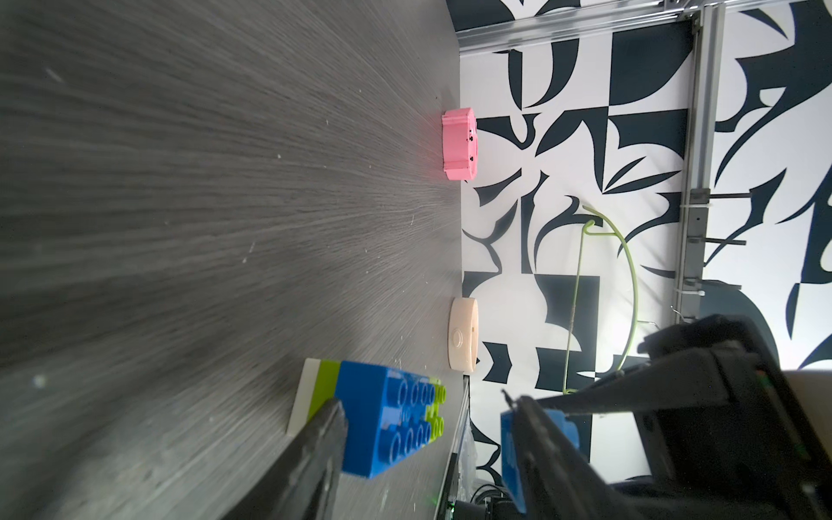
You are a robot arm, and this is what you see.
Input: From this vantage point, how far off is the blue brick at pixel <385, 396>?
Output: approximately 10.5cm
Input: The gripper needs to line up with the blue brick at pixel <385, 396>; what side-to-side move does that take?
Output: 1.4cm left
